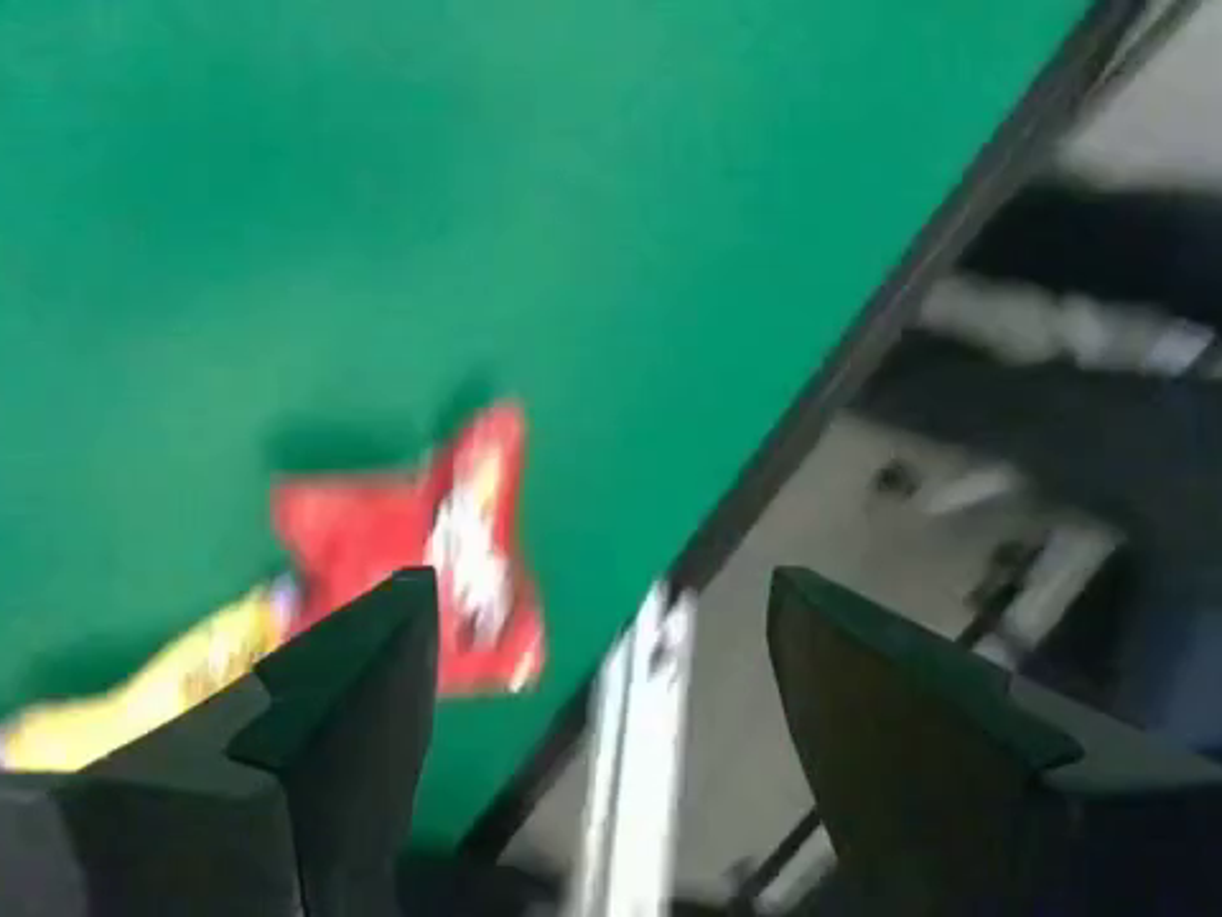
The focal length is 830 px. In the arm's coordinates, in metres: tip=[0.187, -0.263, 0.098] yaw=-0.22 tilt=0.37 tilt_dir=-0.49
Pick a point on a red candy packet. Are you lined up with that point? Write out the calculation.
Red candy packet: at (367, 526)
Going straight down, the gripper lands at: (425, 361)
Gap right in the image: about -0.019 m
Gap up in the image: about -0.039 m
Image right, in the arm's axes = (cos(yaw), sin(yaw)) = (cos(-0.22), sin(-0.22)) = (0.976, -0.218)
Image up, in the arm's axes = (-sin(yaw), cos(yaw)) = (0.218, 0.976)
Move = gap right * image right + gap up * image up = -0.019 * (0.976, -0.218) + (-0.039) * (0.218, 0.976) = (-0.027, -0.034) m
Target = tip + move = (0.187, -0.263) + (-0.027, -0.034) = (0.160, -0.297) m
Distance to move = sqrt((-0.027)^2 + (-0.034)^2) = 0.043 m
Lined up (within 0.02 m)? 0.043 >= 0.02, so no
